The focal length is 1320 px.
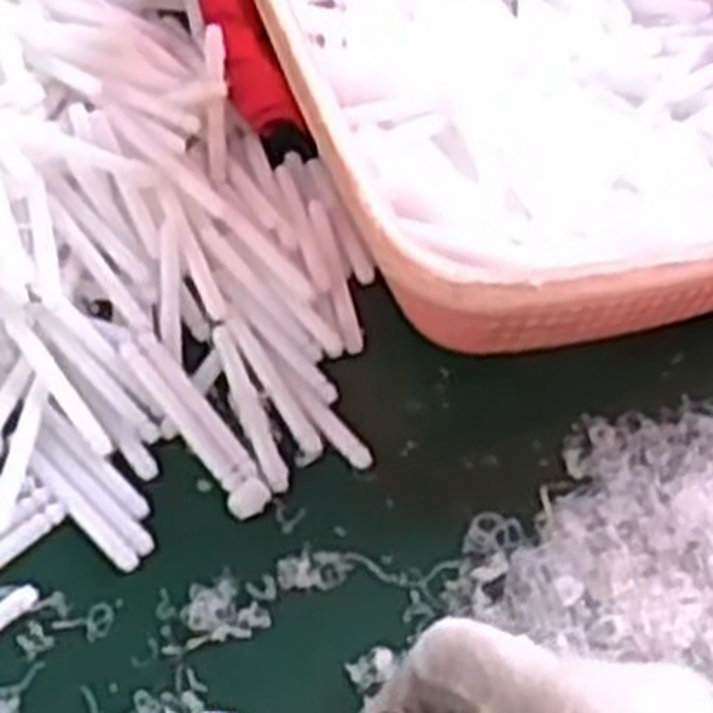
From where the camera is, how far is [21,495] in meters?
0.40

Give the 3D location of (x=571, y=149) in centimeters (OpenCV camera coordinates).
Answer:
(7.2, -6.9, 43.8)

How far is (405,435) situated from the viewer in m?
0.42

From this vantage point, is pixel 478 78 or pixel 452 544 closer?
pixel 452 544

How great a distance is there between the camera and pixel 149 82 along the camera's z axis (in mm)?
466

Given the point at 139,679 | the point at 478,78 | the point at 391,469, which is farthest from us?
the point at 478,78

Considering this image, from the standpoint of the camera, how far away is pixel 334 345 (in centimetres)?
43.4

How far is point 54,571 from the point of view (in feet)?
1.28

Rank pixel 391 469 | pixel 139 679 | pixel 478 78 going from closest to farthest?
pixel 139 679 → pixel 391 469 → pixel 478 78

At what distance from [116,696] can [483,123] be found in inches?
8.52

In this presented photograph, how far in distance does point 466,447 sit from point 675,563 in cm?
7.6

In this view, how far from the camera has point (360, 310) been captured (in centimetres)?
44.3

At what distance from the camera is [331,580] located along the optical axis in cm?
39.2

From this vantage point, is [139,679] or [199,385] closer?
[139,679]

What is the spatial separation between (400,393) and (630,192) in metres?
0.10

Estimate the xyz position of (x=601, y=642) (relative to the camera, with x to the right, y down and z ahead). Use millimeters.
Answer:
(68, 80, 369)

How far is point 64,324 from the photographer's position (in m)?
0.42

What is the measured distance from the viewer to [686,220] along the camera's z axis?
427mm

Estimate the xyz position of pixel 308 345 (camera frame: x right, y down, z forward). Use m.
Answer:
(-0.015, -0.004, 0.432)

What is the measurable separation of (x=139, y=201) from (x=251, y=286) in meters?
0.05

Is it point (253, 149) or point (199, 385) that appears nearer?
point (199, 385)

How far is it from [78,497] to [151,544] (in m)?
0.03

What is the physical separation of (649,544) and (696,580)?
1.7cm
